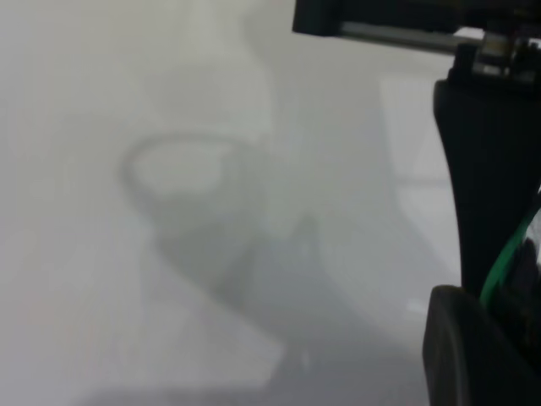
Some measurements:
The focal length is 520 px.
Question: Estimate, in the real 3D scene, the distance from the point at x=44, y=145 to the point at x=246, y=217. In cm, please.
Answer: 10.5 cm.

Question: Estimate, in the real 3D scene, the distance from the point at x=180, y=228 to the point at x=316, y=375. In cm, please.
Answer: 9.2 cm.

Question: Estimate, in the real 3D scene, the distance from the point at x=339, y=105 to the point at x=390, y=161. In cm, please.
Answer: 4.4 cm.

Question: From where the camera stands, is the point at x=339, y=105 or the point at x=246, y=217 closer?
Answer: The point at x=246, y=217.

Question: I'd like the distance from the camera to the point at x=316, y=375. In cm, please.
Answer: 23.1 cm.

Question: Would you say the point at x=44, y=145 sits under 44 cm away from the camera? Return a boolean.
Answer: True

